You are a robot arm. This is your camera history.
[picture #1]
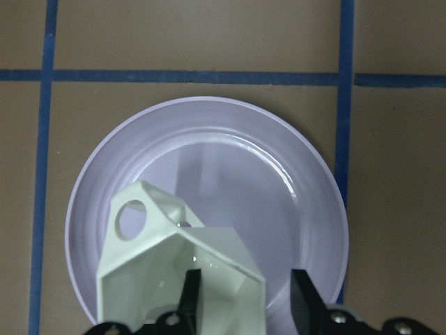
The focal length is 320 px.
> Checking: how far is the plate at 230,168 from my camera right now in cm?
24
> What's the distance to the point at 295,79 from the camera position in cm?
24
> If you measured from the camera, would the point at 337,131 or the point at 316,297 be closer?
point at 316,297
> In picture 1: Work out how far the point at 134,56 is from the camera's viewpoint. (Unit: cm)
26
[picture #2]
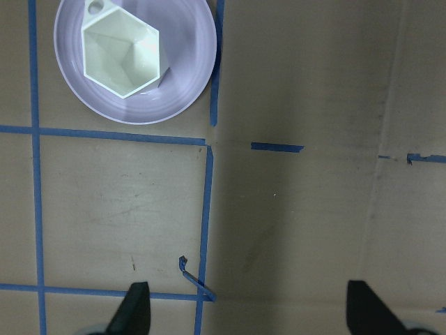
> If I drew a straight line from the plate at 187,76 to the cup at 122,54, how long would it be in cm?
9
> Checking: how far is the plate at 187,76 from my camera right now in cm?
42
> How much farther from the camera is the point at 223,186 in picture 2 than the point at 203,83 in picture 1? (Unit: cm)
21
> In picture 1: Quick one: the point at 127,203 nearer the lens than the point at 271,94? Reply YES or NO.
YES
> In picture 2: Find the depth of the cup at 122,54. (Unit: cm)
41
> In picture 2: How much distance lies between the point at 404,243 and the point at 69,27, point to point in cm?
55
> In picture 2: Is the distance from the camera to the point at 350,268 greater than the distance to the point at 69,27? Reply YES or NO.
YES
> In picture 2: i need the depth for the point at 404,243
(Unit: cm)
49
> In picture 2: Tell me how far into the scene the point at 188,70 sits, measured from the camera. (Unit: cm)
42
